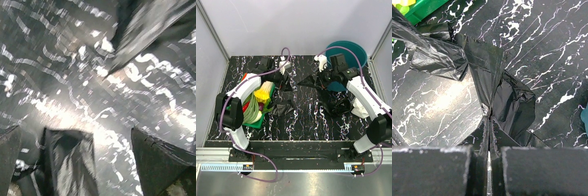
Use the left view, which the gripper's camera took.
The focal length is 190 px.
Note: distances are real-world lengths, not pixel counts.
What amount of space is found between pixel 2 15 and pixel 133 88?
0.250m

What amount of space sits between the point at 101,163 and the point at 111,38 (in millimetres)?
221

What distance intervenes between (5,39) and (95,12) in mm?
163

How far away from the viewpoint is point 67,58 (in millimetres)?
312

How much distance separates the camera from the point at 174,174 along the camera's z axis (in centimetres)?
8.6

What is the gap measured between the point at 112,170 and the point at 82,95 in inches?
5.48

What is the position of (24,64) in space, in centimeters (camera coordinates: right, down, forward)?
(-11.2, -5.0, 28.1)

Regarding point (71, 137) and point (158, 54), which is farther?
point (158, 54)

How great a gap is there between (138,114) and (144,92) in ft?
0.147

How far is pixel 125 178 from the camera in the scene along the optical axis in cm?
33.3

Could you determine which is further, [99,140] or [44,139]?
[99,140]

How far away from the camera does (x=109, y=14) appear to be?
0.356 metres

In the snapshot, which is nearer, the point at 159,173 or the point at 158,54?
the point at 159,173

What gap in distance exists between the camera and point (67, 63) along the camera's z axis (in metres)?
0.311

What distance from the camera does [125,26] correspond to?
1.208 ft

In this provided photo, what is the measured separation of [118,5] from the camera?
14.47 inches

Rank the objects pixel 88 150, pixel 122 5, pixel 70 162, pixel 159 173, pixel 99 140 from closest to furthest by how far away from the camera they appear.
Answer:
pixel 159 173, pixel 70 162, pixel 88 150, pixel 99 140, pixel 122 5

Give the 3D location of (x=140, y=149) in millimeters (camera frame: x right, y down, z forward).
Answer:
(28, 35, 131)

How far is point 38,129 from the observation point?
279mm

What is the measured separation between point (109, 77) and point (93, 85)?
34 mm

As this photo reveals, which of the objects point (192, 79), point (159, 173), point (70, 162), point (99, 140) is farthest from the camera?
point (192, 79)

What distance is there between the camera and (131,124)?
35.0cm

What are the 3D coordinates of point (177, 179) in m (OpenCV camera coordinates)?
(0.034, 0.035, 0.083)
